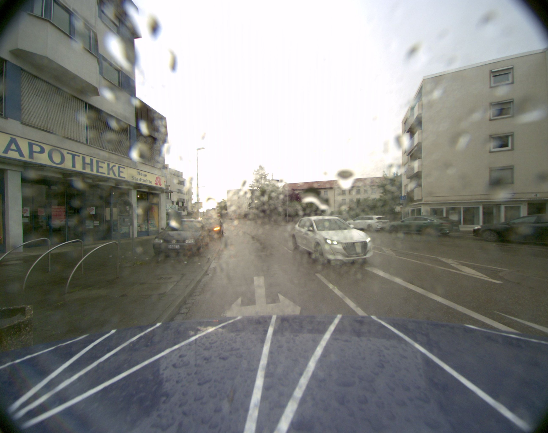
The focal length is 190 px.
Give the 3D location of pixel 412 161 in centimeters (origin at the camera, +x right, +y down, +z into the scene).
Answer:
(1607, -666, 2255)

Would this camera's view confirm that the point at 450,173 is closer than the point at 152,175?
No

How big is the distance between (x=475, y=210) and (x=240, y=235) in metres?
21.4

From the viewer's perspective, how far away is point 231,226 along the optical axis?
28.5 metres

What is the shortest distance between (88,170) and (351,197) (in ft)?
175

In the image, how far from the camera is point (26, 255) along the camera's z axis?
7.41 m

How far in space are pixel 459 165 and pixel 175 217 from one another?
3718cm

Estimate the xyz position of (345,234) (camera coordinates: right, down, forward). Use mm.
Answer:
(2436, 549, 6642)

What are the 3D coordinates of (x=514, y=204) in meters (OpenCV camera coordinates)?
(19.77, -1.21, 15.88)

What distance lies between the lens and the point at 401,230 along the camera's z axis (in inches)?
595

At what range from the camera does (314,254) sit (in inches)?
256

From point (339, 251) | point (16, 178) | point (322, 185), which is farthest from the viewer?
point (322, 185)

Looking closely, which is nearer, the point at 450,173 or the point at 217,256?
the point at 217,256

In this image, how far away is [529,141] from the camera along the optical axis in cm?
1552

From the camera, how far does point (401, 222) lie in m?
15.1

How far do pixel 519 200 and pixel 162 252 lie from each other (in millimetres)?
25788

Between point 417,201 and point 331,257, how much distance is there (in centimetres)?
2021

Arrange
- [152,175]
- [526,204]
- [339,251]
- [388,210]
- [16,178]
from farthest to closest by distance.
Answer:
[388,210], [526,204], [152,175], [16,178], [339,251]

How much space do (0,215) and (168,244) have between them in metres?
6.08

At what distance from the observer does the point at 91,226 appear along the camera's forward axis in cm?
1056

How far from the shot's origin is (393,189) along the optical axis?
32.4 metres

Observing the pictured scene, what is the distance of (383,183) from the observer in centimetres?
3552

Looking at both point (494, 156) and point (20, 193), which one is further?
point (494, 156)
